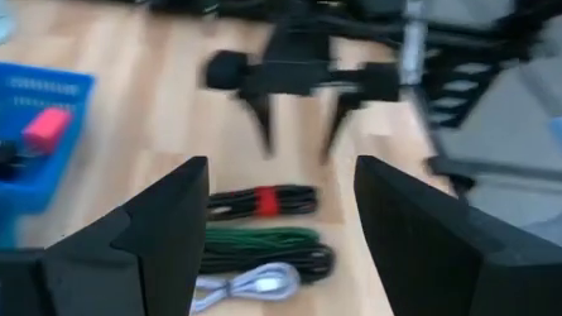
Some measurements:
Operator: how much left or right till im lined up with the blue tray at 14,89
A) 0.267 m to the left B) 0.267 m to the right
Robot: A
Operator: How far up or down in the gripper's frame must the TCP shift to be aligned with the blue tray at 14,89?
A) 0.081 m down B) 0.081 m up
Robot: A
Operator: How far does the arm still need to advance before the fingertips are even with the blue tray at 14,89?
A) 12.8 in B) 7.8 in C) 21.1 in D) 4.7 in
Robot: A
